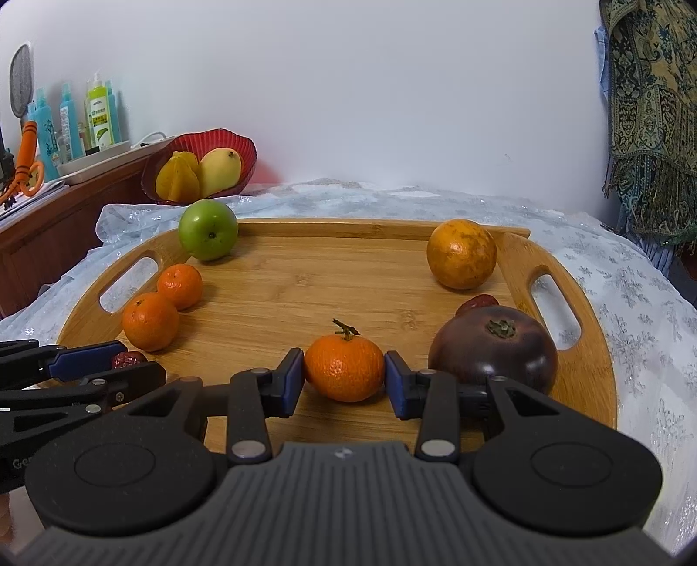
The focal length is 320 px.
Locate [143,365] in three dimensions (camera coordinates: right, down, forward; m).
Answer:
(-0.111, 0.048, 0.149)

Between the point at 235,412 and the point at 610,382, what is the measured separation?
0.17 meters

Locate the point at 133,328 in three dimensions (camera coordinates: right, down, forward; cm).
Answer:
(-13.8, 3.3, 17.7)

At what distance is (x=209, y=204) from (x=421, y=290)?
0.20 metres

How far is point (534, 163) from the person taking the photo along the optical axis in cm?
53.5

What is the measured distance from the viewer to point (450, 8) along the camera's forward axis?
41.3 cm

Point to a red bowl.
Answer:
[200, 168]

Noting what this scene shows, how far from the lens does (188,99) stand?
59.3cm

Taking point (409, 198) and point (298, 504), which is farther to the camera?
point (409, 198)

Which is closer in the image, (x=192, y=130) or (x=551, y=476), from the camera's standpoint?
(x=551, y=476)

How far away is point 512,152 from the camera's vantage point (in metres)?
0.54

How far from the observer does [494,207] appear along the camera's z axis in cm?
43.2

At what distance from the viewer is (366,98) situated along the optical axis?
1.787ft

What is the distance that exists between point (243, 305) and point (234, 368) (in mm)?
63

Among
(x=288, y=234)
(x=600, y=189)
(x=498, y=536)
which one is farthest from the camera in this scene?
(x=600, y=189)

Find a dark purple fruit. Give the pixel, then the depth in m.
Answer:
[494, 348], 0.126 m

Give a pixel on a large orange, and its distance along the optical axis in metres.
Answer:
[462,253], 0.211 metres

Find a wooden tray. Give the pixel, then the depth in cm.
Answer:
(304,279), 26.2 cm

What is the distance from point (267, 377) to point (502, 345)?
0.10 m

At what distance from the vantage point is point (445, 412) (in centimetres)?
7.3

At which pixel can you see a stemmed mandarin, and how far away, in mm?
[344, 368], 128 mm

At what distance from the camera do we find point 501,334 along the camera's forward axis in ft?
0.43
